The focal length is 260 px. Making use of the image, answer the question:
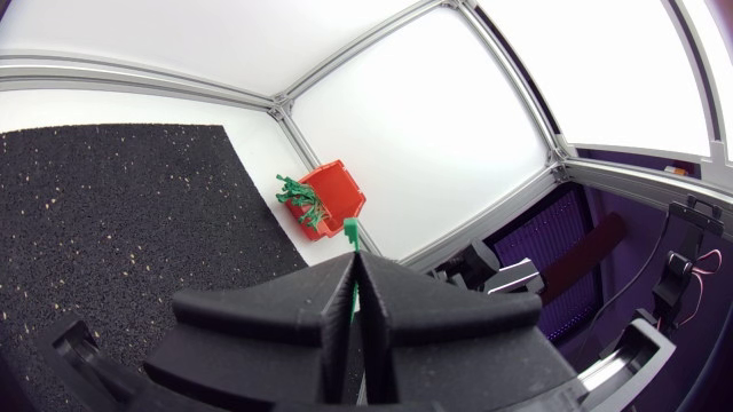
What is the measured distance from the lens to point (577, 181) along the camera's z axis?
0.63m

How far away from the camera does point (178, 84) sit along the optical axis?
0.39m

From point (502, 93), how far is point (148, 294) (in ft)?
3.26

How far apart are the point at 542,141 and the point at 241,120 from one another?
965 millimetres

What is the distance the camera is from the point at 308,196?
0.52 m

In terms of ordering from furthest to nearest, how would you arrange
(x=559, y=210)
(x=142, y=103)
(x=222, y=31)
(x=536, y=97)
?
(x=559, y=210) → (x=536, y=97) → (x=222, y=31) → (x=142, y=103)

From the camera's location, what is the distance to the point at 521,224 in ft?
7.56

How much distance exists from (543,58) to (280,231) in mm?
819

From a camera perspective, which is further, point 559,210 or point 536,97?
point 559,210

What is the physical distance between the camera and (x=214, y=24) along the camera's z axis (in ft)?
1.20

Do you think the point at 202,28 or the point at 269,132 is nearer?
the point at 202,28

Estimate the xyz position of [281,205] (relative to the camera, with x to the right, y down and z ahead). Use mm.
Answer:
(-171, 43, 578)

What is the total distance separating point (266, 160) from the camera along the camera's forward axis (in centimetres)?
63.1

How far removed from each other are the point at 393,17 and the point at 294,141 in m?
0.54

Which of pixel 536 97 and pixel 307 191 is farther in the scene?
pixel 536 97

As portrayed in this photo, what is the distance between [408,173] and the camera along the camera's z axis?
0.84m

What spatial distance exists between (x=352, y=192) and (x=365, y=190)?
0.427 feet

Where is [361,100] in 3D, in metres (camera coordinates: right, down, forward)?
(0.019, -0.285, 0.821)

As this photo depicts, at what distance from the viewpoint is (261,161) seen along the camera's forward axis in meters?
0.61

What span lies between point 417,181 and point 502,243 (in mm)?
2135

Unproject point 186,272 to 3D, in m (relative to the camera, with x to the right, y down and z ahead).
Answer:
(-0.208, 0.106, 0.257)

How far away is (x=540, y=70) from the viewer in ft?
1.89

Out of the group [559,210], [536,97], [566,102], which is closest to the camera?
[566,102]
